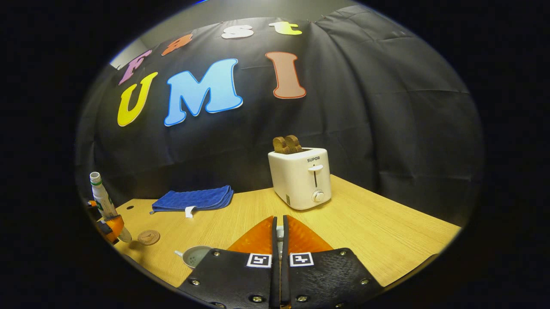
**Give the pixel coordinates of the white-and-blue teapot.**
Not in view

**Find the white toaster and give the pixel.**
x=300, y=177

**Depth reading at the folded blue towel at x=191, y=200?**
Around 0.410 meters

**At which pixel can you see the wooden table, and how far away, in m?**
x=378, y=227, 0.166 meters

